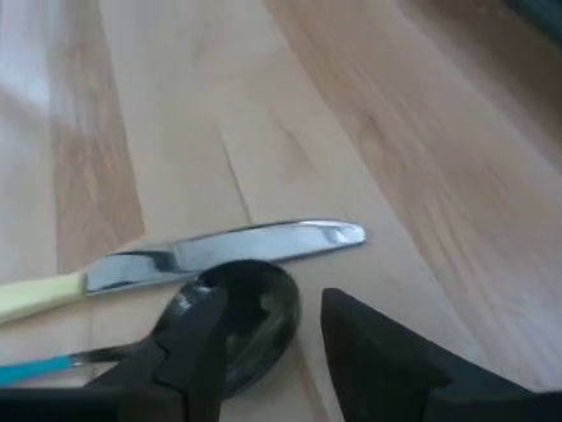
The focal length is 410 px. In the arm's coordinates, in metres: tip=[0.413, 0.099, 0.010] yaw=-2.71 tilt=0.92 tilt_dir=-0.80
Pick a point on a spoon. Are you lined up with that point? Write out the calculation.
Spoon: at (261, 288)
Where the gripper would land if it went straight down: (292, 316)
Error right in the picture ≈ -0.008 m
Error up in the picture ≈ 0.009 m
Picture right, in the arm's axes = (cos(yaw), sin(yaw)) = (cos(-2.71), sin(-2.71)) = (-0.908, -0.418)
Picture up, in the arm's axes = (-sin(yaw), cos(yaw)) = (0.418, -0.908)
Move = error right * picture right + error up * picture up = -0.008 * (-0.908, -0.418) + 0.009 * (0.418, -0.908) = (0.011, -0.005) m
Target = tip + move = (0.413, 0.099) + (0.011, -0.005) = (0.424, 0.094) m
Length of the move = sqrt(0.011^2 + (-0.005)^2) = 0.012 m
Lined up (within 0.02 m)? 0.012 < 0.02, so yes
